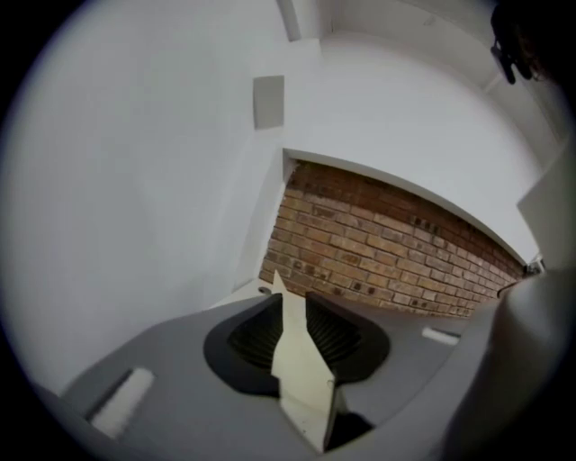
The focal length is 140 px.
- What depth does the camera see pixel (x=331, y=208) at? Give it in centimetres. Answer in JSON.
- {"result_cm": 65.6}
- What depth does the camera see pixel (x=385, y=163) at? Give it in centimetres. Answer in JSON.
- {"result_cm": 45.9}
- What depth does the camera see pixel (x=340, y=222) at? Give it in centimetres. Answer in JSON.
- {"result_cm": 64.4}
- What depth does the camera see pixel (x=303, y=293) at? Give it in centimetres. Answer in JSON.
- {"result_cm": 66.0}
